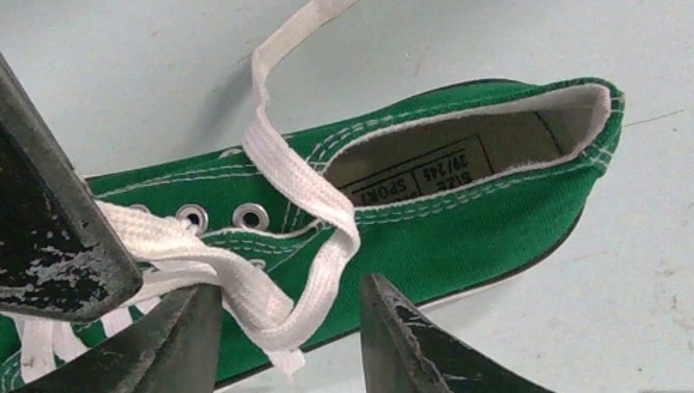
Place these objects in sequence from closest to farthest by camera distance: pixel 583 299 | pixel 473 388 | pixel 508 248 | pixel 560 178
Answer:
1. pixel 473 388
2. pixel 560 178
3. pixel 508 248
4. pixel 583 299

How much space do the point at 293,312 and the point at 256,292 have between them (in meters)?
0.01

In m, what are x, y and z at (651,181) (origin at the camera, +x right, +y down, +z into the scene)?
(0.105, -0.005, 0.218)

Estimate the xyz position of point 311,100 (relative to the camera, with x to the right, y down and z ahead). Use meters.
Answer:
(-0.014, -0.036, 0.227)

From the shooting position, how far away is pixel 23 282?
93 millimetres

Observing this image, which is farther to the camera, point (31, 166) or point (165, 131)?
point (165, 131)

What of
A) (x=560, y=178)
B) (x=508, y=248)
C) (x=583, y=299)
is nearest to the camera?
(x=560, y=178)

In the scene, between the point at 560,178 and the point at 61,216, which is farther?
the point at 560,178

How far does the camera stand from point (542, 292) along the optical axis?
0.22m

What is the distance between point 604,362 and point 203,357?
159 millimetres

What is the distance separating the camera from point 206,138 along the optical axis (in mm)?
229

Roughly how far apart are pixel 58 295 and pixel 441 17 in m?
0.17

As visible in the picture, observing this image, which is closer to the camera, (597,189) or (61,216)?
(61,216)

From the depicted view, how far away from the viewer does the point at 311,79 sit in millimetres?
228

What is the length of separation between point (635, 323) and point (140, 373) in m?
0.19

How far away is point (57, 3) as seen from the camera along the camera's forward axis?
236 millimetres

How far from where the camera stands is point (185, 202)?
167mm

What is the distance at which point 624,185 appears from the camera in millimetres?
219

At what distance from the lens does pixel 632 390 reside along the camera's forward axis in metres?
0.22

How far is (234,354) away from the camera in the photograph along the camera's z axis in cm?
18.8

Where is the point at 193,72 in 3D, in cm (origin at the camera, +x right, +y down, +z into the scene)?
(-6.0, -4.8, 23.1)

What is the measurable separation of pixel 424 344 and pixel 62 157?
2.57 inches

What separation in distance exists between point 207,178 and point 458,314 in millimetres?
107
